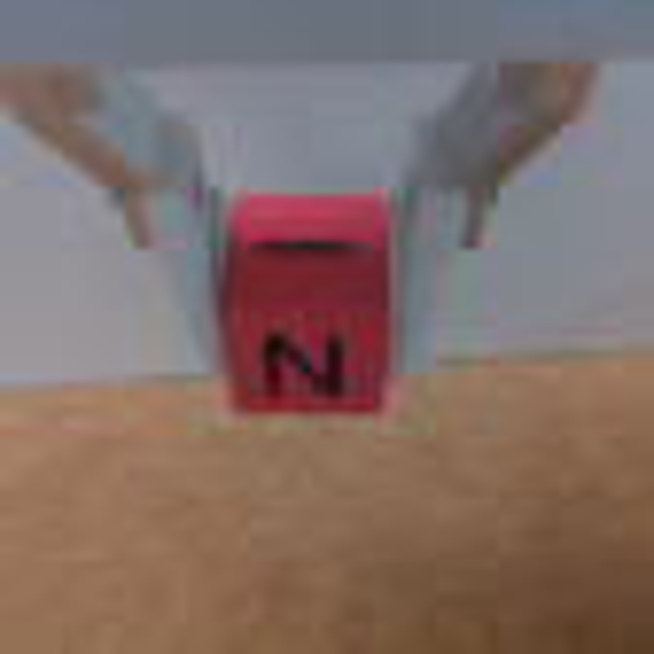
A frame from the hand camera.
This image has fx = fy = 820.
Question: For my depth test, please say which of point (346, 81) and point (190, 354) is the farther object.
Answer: point (190, 354)

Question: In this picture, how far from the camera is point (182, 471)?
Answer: roughly 0.37 meters

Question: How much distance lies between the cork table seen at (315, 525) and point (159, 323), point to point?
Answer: roughly 0.11 meters

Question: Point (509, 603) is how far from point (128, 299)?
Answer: roughly 0.21 meters

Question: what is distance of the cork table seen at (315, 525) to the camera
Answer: roughly 0.36 meters

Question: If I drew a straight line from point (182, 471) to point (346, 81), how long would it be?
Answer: roughly 0.18 meters

